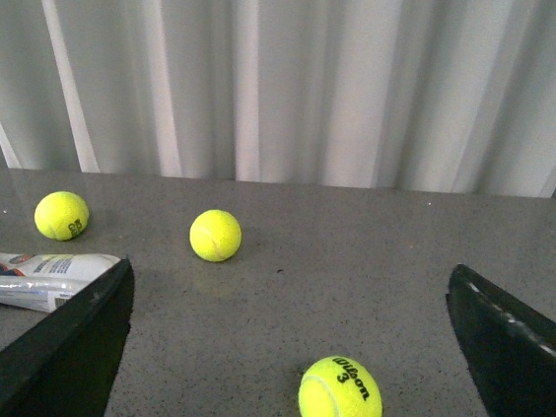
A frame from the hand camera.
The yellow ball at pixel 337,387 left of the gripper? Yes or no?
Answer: no
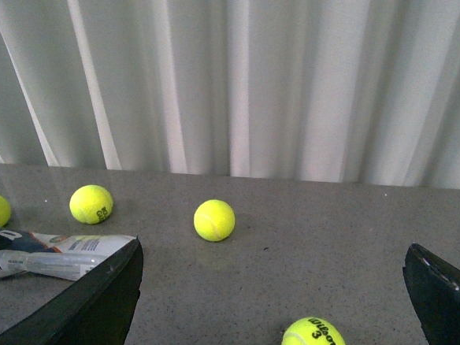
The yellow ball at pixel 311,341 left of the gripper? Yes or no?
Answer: no
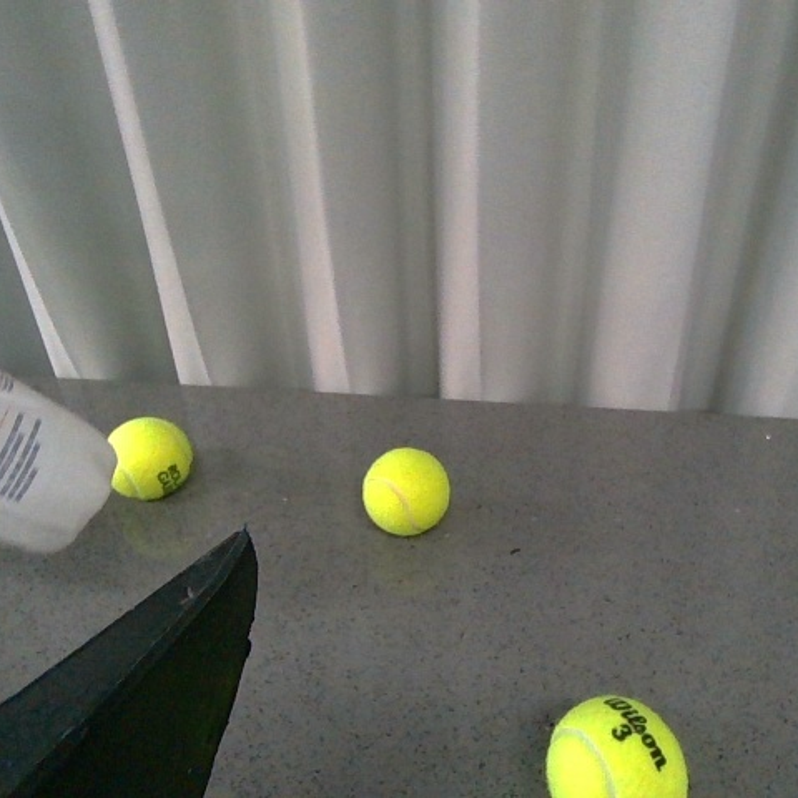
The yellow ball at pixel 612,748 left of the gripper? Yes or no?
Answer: no
